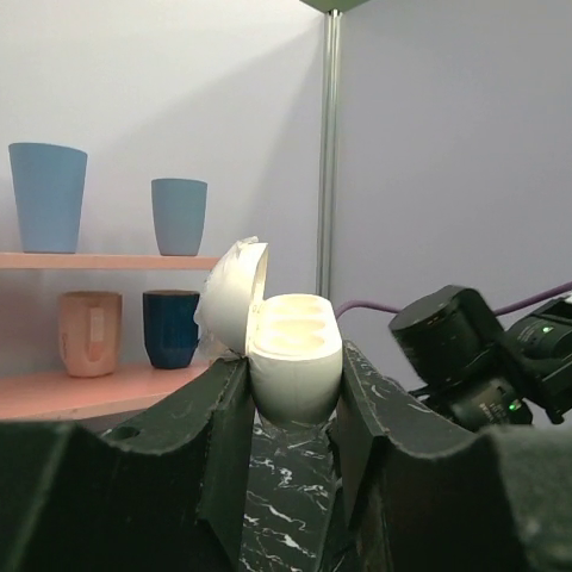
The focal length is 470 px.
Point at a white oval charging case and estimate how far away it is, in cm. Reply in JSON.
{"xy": [287, 334], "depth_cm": 11.8}
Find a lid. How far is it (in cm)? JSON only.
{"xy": [234, 292], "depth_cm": 12.3}
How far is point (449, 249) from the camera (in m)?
0.898
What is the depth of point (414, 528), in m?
0.056
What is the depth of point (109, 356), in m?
0.622
